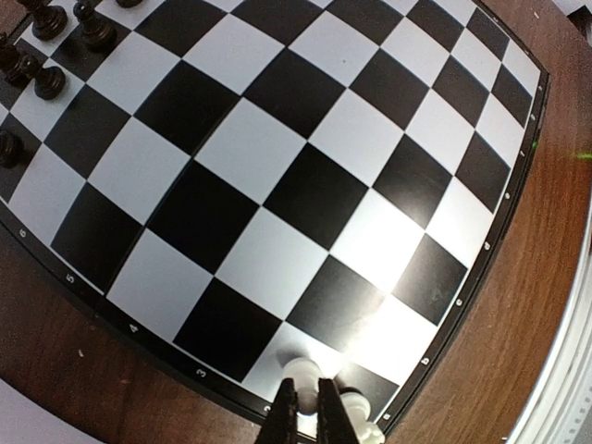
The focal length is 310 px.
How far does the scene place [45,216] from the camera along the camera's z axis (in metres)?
0.097

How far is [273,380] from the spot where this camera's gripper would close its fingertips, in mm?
26

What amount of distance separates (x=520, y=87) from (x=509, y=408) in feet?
0.700

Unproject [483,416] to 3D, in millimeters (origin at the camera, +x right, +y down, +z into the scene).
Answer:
(116, 121, 155)

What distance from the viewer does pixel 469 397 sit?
0.152 m

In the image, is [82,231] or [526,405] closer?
[82,231]

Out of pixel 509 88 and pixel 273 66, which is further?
pixel 509 88

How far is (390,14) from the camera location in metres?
0.131

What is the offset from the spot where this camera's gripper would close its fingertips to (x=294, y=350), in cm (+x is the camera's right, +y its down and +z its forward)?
(-0.5, -0.6, 2.3)

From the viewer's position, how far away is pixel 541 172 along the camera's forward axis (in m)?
0.169

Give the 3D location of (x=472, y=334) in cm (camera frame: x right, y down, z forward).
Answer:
(9.5, 5.9, 15.2)

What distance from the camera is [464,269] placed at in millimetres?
133

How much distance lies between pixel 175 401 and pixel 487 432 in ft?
0.645

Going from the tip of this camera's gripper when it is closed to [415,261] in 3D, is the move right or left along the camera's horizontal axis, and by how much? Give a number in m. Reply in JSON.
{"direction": "right", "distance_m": 0.047}

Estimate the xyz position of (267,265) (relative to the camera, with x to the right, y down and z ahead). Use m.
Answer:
(-0.014, 0.013, 0.115)

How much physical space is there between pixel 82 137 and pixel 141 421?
5.15 inches

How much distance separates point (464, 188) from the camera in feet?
0.440

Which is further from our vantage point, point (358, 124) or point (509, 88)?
point (509, 88)

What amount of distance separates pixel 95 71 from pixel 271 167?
9.1 cm

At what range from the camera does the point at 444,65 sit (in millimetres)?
136

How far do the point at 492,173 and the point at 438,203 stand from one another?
0.041m

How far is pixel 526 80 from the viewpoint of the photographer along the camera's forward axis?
0.151m

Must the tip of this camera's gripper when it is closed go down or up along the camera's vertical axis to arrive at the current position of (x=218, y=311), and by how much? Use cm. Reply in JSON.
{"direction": "up", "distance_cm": 2.3}

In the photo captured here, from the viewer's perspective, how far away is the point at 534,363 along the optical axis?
0.542ft
